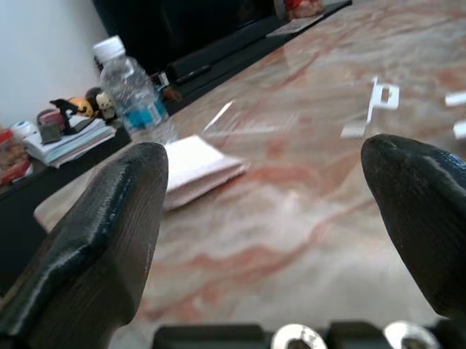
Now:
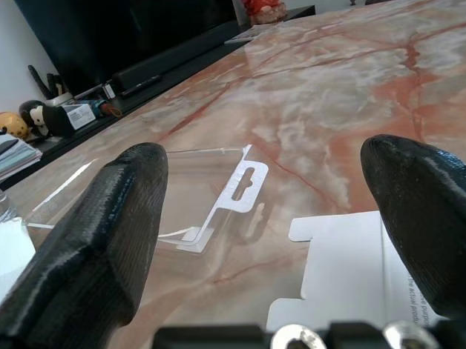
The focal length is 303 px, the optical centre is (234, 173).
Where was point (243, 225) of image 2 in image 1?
[387, 121]
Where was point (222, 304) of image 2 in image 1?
hidden
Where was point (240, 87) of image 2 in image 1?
[328, 54]
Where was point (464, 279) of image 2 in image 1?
on the gripper
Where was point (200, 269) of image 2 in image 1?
hidden
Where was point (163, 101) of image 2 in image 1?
[255, 70]
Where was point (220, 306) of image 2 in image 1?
hidden
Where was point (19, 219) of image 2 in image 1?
[192, 137]
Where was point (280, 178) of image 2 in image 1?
[404, 97]
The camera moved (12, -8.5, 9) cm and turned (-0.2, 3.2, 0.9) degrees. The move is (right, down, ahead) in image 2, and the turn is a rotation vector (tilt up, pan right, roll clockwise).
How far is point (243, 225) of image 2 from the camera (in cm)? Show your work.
In image 1: (387, 121)
Lens distortion: small
With the camera's turn undone = (387, 121) rotated by (0.2, -3.2, -0.9) degrees = (366, 119)
Shift in x = 366 - 243 = 123 px
Pixels from centre = 366 - 234 = 132 px
Depth = (focal length × move right - pixels from centre × move ahead) / shift = (303 × 12 - 132 × 9) / 123 = (3636 - 1188) / 123 = 2448 / 123 = 19.9 cm
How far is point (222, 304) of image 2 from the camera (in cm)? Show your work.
In image 1: hidden, so can't triangulate
Depth by eye ≈ 15.3 cm
